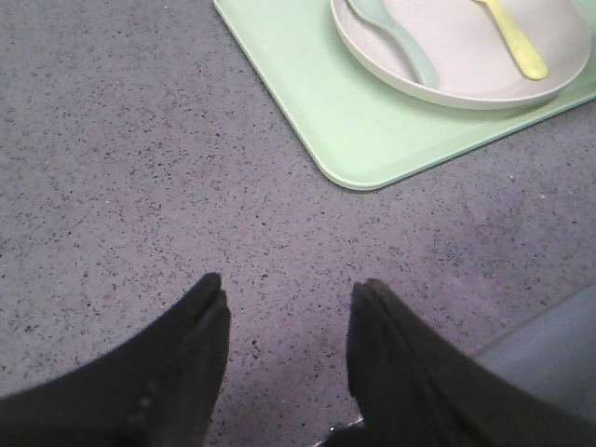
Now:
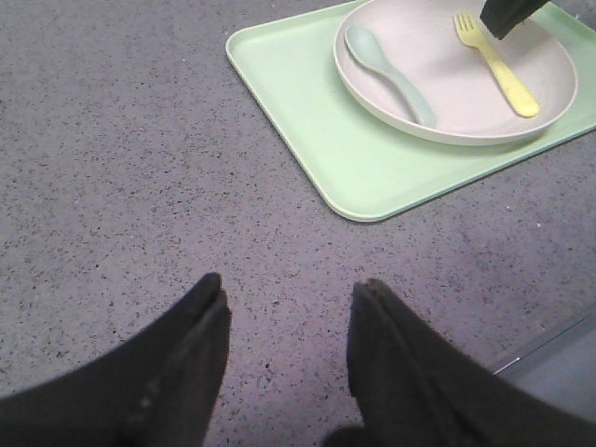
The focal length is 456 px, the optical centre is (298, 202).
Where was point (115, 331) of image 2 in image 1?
[89, 304]
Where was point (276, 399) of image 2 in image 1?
[262, 377]
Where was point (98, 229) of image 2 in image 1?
[70, 193]
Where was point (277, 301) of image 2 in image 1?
[265, 274]
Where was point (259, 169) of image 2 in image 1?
[247, 130]
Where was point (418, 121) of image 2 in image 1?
[420, 81]
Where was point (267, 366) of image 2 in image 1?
[254, 343]
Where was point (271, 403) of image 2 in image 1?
[257, 382]
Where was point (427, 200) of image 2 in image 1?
[427, 168]
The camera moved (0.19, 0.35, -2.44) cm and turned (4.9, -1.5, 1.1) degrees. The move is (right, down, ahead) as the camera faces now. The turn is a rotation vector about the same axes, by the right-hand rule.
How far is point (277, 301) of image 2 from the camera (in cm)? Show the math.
In image 1: (265, 274)
Lens distortion: small
Without the rotation = (265, 274) rotated by (-4.9, 1.5, -1.1) degrees = (278, 315)
Disparity in y = 315 − 301 = 14 px
Pixels from centre = 315 − 202 = 113 px
Depth = (focal length × move down − pixels from centre × move ahead) / disparity = (456 × 0.35 − 113 × (-2.44)) / 14 = (159.6 − (-275.72)) / 14 = 435.32 / 14 = 31.1 cm
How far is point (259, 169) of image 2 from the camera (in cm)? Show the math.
In image 1: (247, 130)
Lens distortion: small
Without the rotation = (247, 130) rotated by (-4.9, 1.5, -1.1) degrees = (259, 171)
Disparity in y = 171 − 169 = 2 px, too small to triangulate
Estimated depth ≈ 37.9 cm
